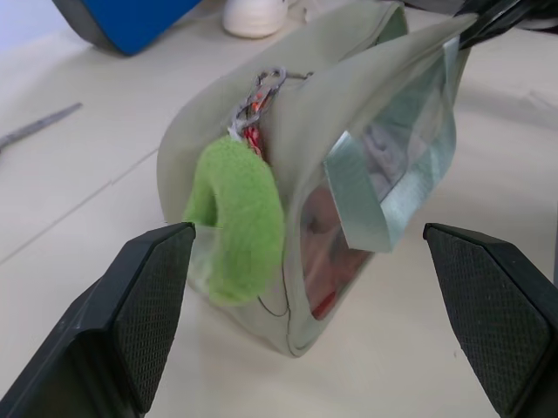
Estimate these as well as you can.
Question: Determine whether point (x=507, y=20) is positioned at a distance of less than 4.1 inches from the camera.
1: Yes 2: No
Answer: 2

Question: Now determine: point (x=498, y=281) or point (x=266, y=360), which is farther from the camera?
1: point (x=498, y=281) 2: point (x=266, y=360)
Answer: 2

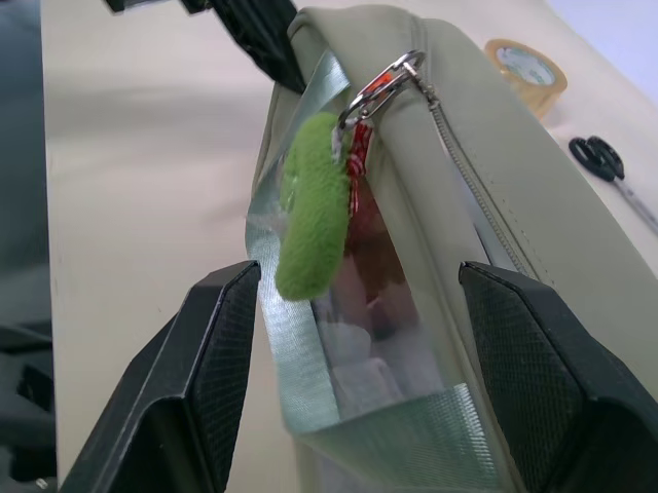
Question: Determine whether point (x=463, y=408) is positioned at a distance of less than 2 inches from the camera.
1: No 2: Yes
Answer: 1

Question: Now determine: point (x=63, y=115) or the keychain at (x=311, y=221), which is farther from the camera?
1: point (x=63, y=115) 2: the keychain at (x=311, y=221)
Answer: 1

